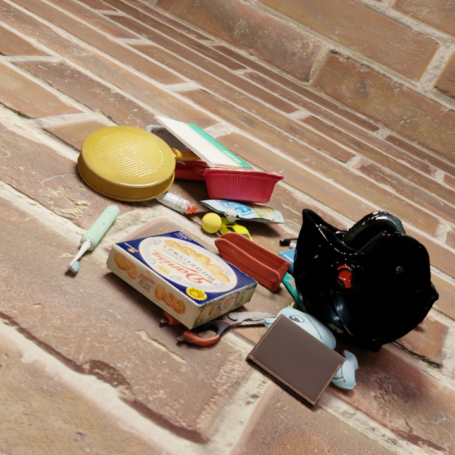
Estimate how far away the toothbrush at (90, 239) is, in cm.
96.2
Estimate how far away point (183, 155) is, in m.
1.342
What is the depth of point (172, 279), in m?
0.915
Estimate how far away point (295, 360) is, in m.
0.861
